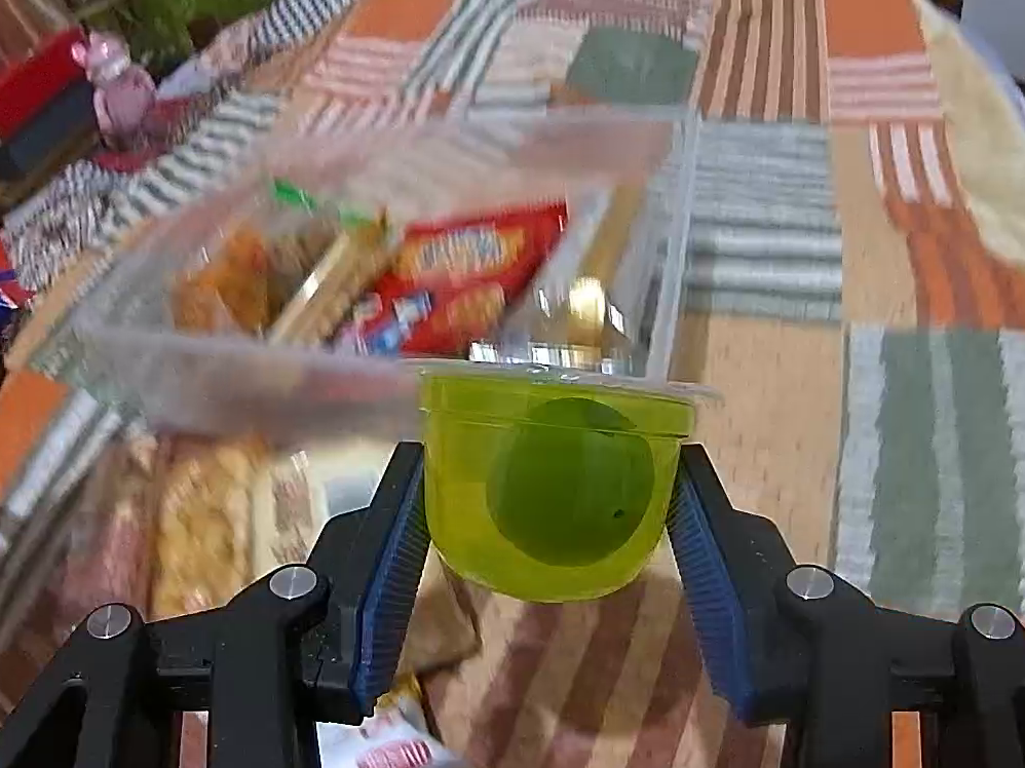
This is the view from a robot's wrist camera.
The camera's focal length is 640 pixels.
Q1. Tell me the width of the green jelly cup at (564, 487) in the real world. Tell me briefly.
A1. Probably around 4.0 centimetres.

Q2. What is the depth value of the green jelly cup at (564, 487)? Tell me briefly.
A2. Depth: 9.7 centimetres.

